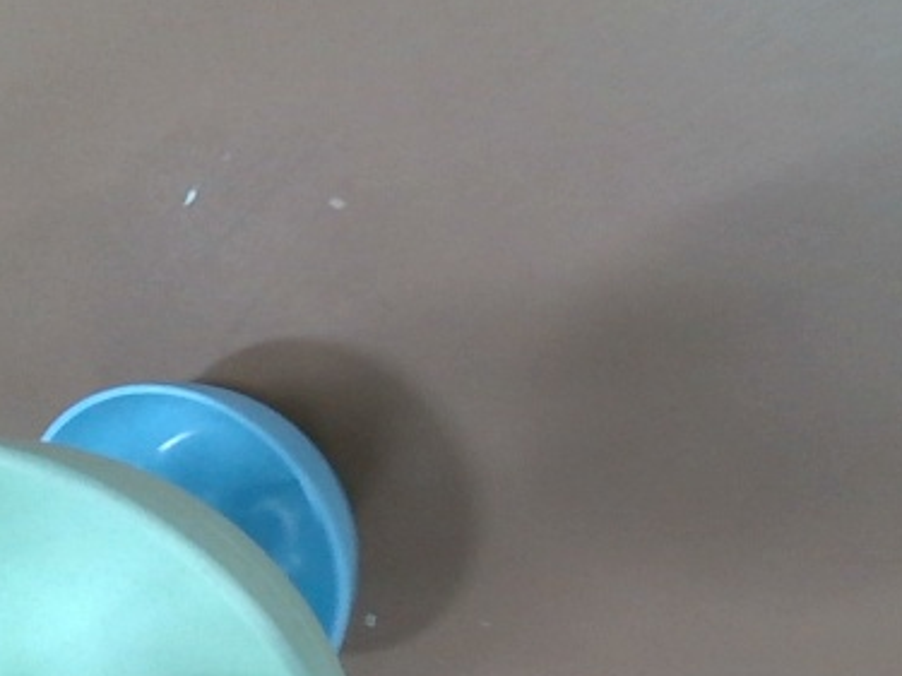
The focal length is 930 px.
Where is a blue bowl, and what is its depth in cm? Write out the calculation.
Location: (220, 446)
Edge pixels: (110, 390), (354, 563)
Size in pixels = √((354 − 110)² + (563 − 390)²) = 299 px
Actual size ≈ 9.9 cm
Distance from the camera = focal length × actual size ÷ size in pixels = 930 × 9.9 ÷ 299 = 30.8 cm
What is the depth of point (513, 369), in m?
0.33
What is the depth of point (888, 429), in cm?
30.0
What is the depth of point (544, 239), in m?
0.31
